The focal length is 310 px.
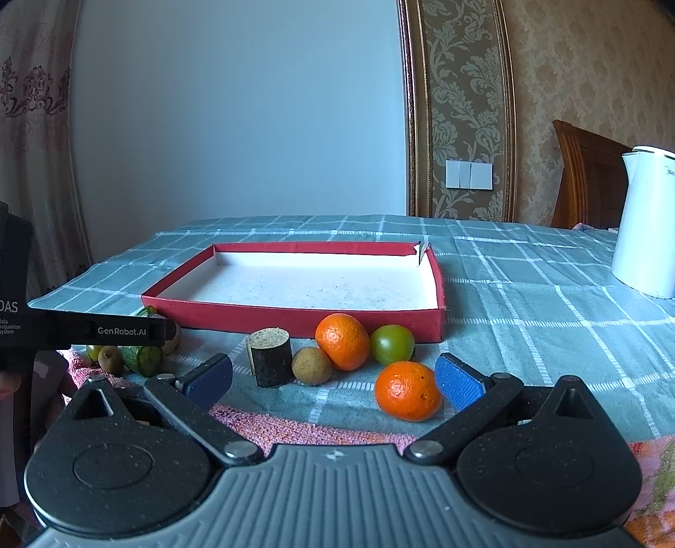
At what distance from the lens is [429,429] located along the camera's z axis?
181 millimetres

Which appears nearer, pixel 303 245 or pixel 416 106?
pixel 303 245

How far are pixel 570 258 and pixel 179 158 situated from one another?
1123 millimetres

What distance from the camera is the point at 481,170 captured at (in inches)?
35.54

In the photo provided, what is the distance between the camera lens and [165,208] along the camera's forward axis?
97.5 centimetres

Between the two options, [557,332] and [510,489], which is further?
[557,332]

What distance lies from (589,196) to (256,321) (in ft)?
4.063

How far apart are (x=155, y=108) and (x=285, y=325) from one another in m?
1.025

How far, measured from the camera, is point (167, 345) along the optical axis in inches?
10.05

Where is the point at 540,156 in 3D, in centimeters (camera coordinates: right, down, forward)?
(78.2, -47.6, 94.1)

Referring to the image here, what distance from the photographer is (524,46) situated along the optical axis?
77.2 centimetres

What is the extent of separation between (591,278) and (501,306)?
227 millimetres

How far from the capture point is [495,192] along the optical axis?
36.83 inches

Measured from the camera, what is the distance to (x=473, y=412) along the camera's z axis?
68 mm

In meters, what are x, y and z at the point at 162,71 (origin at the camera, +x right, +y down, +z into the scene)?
(-0.596, -0.727, 0.791)

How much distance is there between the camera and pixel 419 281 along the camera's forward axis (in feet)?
1.272

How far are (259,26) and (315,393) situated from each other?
1.084 meters

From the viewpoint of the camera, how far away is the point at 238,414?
183 mm

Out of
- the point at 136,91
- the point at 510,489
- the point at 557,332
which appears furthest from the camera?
the point at 136,91

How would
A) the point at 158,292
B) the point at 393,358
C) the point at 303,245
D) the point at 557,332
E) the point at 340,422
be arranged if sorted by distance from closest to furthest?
the point at 340,422
the point at 393,358
the point at 557,332
the point at 158,292
the point at 303,245

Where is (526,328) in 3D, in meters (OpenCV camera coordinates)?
(0.196, 0.048, 0.276)

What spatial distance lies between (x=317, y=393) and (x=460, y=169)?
909 mm

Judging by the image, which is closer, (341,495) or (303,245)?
(341,495)
